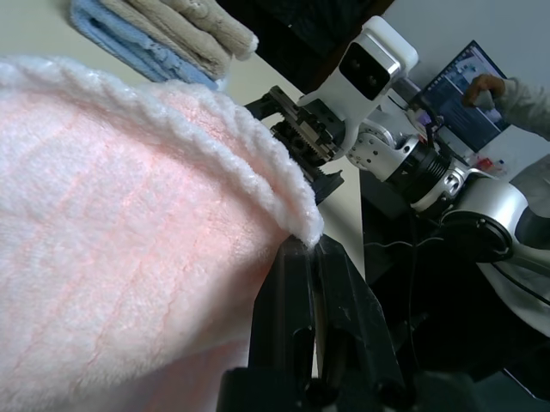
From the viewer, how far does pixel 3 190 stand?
0.342 feet

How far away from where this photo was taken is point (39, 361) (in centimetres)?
10.0

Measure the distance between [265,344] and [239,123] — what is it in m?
0.08

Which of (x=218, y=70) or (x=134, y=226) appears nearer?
(x=134, y=226)

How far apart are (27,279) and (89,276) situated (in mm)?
17

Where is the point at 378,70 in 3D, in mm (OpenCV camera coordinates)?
(73, -100, 238)

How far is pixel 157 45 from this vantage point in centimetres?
34.4

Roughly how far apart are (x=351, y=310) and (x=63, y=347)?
0.290ft

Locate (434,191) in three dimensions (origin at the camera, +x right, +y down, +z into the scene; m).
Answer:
(0.162, -0.020, 0.342)

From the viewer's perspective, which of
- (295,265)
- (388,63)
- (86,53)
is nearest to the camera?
(295,265)

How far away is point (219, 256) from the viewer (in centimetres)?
12.6

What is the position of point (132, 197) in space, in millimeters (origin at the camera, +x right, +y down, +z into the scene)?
(-50, -5, 119)

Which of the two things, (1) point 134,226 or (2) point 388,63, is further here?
(2) point 388,63

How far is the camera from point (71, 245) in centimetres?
11.1

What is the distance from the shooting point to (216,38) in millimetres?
371

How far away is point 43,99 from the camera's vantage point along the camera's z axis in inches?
4.38

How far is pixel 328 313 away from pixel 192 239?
0.06 meters

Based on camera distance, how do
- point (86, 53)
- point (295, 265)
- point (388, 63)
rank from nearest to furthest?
point (295, 265) → point (388, 63) → point (86, 53)

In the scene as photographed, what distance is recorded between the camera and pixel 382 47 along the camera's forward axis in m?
0.23

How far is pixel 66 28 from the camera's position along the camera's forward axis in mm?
330

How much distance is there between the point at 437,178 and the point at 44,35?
1.299 ft

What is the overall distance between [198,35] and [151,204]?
294mm
